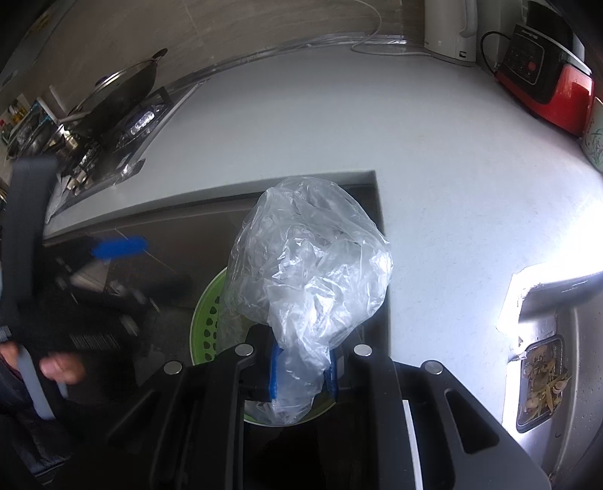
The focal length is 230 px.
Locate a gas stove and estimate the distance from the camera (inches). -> column 124, row 128, 17 inches
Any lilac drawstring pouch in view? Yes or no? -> no
